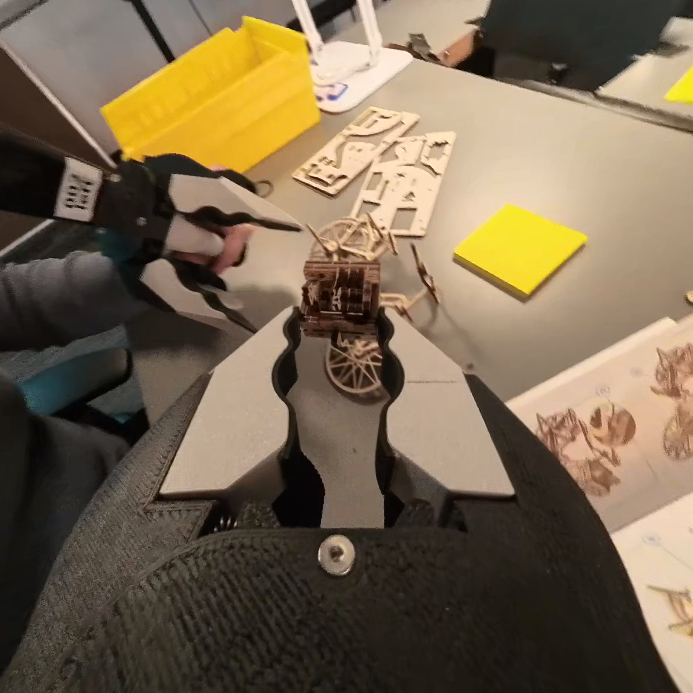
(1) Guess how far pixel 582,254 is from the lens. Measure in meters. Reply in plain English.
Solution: Pixel 582,254 appears at a camera distance of 0.271 m.
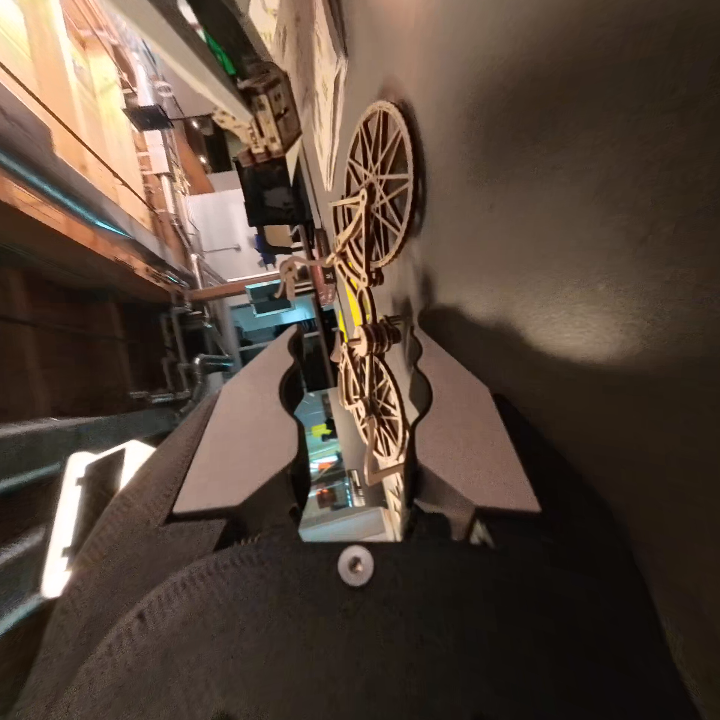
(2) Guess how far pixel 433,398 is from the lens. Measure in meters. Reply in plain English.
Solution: Pixel 433,398 appears at a camera distance of 0.092 m.
